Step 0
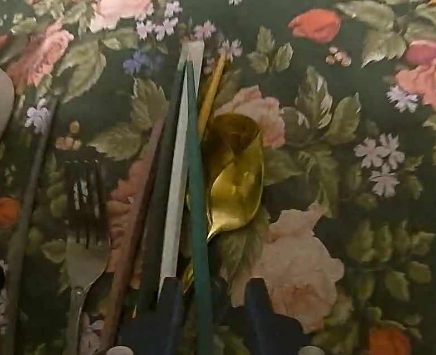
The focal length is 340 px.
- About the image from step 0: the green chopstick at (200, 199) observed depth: 13cm
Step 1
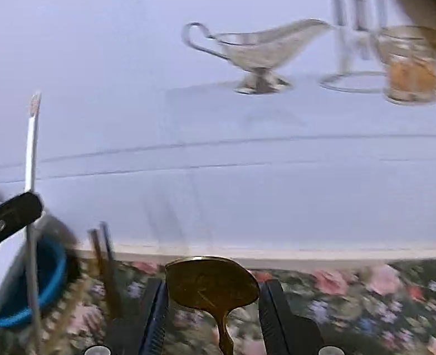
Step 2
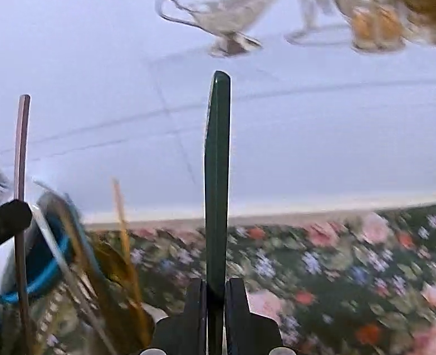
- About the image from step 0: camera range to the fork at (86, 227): 16cm
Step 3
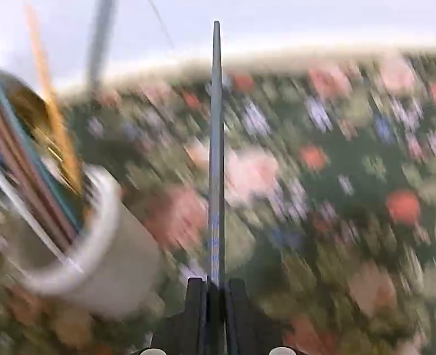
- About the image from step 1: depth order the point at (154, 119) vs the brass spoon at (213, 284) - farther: the point at (154, 119)
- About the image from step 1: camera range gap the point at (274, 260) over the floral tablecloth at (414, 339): 11cm
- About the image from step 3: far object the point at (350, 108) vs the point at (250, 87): the point at (250, 87)
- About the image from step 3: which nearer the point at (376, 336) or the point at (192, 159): the point at (376, 336)
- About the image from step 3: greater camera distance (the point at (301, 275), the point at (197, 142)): the point at (197, 142)
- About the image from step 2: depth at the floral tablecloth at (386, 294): 35cm
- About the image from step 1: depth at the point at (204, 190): 41cm
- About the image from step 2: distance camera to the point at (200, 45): 34cm
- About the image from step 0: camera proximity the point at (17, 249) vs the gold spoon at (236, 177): the gold spoon at (236, 177)
